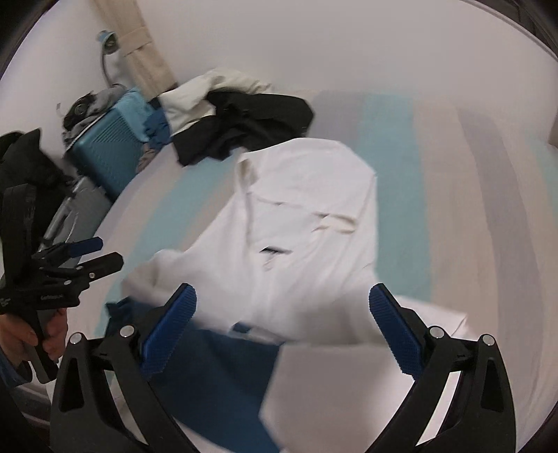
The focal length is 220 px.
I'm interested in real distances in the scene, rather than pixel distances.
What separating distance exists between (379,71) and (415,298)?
63.8 centimetres

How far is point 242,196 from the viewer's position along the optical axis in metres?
0.375

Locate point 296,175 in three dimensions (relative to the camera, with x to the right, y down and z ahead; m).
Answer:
(0.024, -0.098, 0.390)

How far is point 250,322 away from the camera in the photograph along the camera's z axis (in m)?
0.266

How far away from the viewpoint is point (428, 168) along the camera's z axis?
360mm

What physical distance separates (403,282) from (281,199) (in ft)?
0.799

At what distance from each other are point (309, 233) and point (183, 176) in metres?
0.406

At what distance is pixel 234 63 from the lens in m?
0.595

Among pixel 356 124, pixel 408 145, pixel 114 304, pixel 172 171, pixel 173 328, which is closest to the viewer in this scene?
pixel 173 328

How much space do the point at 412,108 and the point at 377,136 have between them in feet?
0.637

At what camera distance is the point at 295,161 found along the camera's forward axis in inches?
15.99

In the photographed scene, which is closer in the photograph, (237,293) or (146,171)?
(237,293)

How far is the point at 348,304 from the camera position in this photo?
0.239m

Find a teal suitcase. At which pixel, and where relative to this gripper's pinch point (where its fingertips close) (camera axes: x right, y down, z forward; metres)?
[107, 154], offset (-0.641, -0.305, 0.426)

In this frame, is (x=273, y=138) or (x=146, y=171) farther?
(x=146, y=171)

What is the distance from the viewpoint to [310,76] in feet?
1.914

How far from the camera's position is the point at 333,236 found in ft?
1.011

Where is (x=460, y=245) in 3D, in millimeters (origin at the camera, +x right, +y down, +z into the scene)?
(292, 28, 268)
